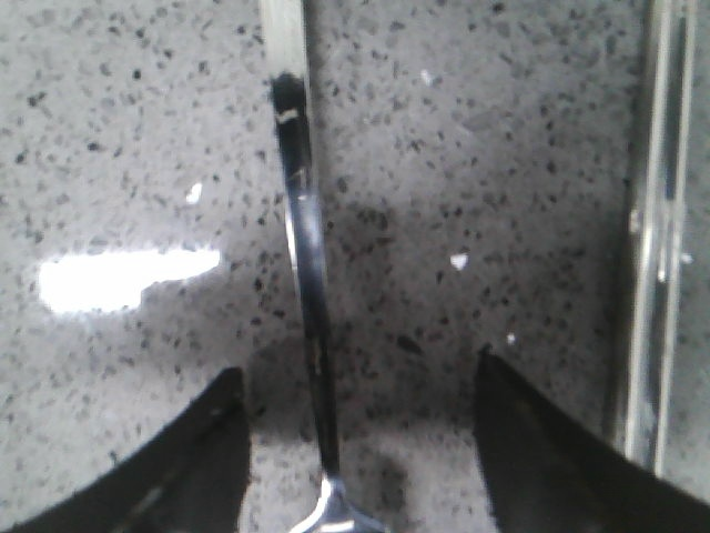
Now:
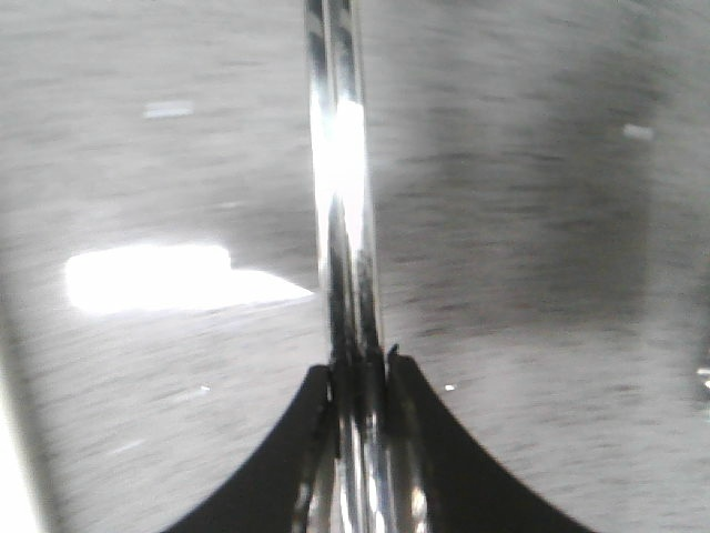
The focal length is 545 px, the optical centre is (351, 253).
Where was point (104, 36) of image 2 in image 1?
[16, 104]
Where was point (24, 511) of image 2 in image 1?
out of view
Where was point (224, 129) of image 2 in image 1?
[192, 224]
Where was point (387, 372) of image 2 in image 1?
on the gripper
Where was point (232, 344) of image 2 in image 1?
hidden
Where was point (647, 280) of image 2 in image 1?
out of view
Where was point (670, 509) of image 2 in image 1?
out of view
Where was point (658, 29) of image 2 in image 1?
out of view
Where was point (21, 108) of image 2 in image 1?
out of view
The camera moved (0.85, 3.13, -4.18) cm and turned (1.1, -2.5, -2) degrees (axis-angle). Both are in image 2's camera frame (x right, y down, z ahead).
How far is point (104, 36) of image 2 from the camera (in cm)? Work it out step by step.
Same point in image 1: (16, 104)
Lens distortion: small
With the camera's turn undone = (16, 104) rotated by (-1.1, 2.5, 2) degrees = (55, 108)
Parallax in y = 108 - 36 = 72 px
Pixels from centre = 108 - 253 = -145 px
Depth = (focal length * move down - pixels from centre * move ahead) / parallax = (545 * 3.13 - (-145) * (-4.18)) / 72 = (1705.85 - 606.1) / 72 = 1099.75 / 72 = 15.3 cm
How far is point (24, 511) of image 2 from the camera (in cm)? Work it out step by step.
Same point in image 1: out of view, so can't triangulate
Depth ≈ 19.1 cm
